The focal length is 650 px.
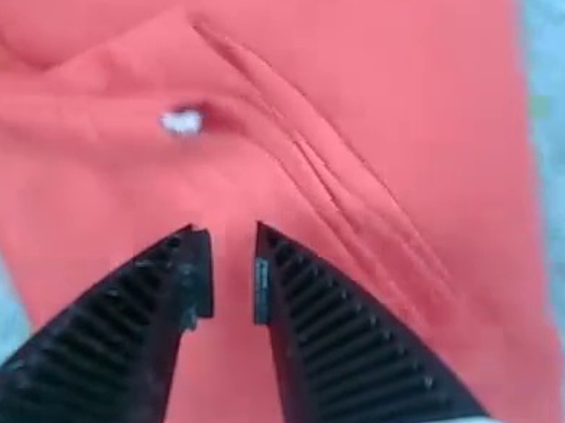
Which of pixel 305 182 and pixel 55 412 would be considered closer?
pixel 55 412

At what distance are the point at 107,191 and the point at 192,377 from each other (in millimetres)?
55

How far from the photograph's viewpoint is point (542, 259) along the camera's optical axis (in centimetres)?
17.1

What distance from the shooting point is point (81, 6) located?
0.129 meters

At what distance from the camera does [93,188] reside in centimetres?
14.4

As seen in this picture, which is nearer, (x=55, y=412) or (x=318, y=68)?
(x=55, y=412)

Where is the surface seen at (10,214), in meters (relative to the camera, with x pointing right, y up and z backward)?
(-0.062, -0.001, -0.149)

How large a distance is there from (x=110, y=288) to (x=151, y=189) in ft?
0.128

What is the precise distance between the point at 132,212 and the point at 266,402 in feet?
0.209

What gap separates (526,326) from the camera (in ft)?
0.595

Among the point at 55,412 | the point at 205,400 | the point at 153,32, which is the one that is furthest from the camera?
the point at 205,400

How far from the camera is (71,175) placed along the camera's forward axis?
0.142 meters

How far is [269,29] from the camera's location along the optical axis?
0.135m

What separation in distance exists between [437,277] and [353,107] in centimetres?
5.1

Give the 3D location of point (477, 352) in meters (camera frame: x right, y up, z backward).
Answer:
(0.052, -0.037, -0.180)

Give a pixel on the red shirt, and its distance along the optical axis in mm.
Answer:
[286,7], 133 mm

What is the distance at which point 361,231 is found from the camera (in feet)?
0.511

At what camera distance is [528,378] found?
0.187 metres
